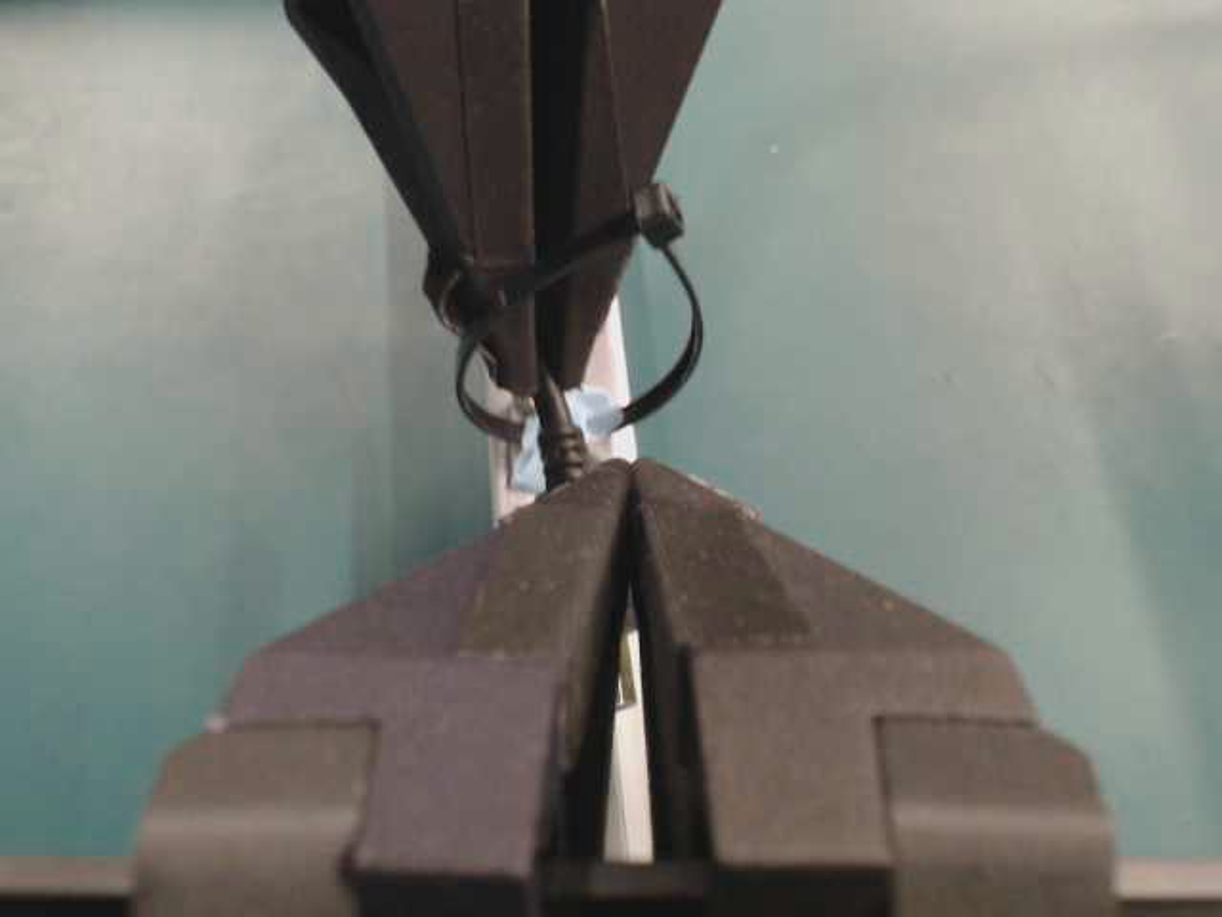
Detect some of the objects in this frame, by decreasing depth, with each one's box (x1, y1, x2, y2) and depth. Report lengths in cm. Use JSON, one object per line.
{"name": "light blue plastic piece", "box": [512, 386, 622, 493], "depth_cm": 23.7}
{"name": "white plastic strip", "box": [487, 300, 653, 862], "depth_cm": 21.0}

